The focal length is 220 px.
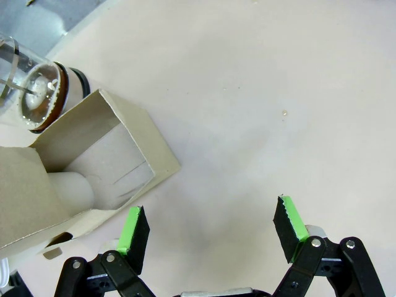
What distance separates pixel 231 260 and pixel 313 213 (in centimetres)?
10.6

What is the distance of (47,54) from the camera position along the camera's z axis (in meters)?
0.29

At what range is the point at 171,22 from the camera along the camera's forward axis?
25.6 cm

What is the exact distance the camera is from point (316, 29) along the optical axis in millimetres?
229

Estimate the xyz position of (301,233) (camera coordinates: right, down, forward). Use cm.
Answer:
(5.1, 4.0, 9.7)

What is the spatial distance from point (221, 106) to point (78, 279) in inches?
8.26

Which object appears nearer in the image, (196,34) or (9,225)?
(9,225)

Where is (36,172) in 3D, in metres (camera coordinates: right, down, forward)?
(-0.138, 0.018, 0.156)

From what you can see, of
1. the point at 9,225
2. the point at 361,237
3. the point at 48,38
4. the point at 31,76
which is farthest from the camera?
the point at 48,38

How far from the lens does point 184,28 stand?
253 mm

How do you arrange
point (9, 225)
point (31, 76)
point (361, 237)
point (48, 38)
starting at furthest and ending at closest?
1. point (48, 38)
2. point (361, 237)
3. point (31, 76)
4. point (9, 225)

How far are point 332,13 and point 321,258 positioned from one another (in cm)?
30.8

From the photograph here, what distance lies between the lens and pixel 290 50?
0.23m

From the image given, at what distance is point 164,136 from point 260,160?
10.8cm

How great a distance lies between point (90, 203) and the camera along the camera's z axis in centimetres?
24.6

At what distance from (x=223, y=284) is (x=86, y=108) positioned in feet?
0.78

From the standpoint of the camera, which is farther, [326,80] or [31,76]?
[326,80]

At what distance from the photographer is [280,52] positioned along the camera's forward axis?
0.769 feet

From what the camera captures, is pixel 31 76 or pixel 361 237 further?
pixel 361 237

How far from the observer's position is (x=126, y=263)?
0.09 m

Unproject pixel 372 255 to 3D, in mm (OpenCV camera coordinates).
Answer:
(224, 134, 202)

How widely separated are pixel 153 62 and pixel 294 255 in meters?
0.25

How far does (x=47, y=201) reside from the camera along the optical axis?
15.3 cm
